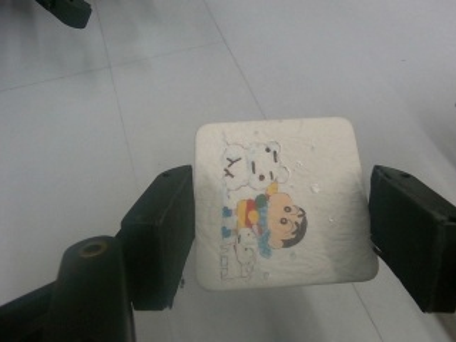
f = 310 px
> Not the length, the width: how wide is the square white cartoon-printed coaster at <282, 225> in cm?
4.9
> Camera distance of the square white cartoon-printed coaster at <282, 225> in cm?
8.6
